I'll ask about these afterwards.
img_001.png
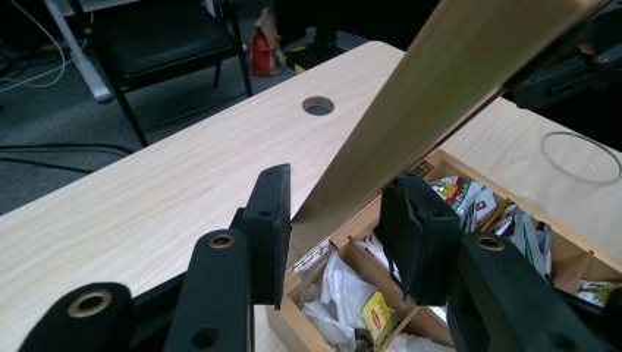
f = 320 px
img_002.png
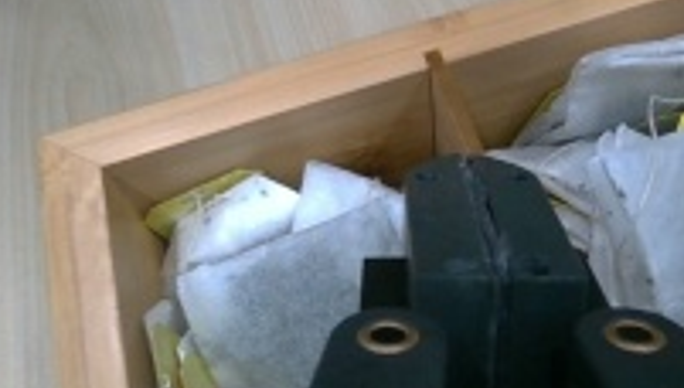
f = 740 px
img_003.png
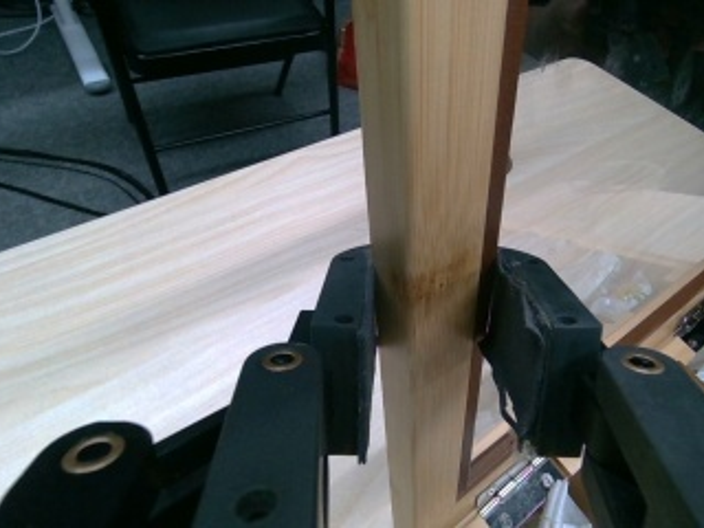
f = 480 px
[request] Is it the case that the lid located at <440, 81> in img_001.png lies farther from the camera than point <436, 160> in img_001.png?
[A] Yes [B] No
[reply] [B]
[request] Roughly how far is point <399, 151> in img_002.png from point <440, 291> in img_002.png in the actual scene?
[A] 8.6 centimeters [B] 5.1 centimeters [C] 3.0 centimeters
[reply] [A]
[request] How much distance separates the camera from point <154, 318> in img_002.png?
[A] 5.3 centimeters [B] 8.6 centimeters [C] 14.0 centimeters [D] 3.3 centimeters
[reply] [C]
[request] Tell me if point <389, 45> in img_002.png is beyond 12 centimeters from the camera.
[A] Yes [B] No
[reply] [A]
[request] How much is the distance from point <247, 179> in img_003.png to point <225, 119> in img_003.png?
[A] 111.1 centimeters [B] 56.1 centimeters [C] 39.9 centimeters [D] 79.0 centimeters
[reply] [A]
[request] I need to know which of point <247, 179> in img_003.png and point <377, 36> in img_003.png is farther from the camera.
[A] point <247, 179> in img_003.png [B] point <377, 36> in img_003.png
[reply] [A]
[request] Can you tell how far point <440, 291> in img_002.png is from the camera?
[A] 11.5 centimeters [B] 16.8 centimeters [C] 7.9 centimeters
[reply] [C]
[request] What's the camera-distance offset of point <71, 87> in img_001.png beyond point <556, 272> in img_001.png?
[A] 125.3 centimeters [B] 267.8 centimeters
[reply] [A]
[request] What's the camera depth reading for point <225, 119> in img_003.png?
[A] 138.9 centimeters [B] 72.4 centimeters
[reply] [A]
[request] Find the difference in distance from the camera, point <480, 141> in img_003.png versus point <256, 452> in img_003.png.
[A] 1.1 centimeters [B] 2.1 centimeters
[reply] [B]
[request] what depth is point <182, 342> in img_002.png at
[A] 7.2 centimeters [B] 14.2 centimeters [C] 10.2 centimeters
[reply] [B]
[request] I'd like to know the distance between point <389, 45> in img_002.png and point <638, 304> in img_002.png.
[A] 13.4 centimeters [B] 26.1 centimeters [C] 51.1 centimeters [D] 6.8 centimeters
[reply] [D]
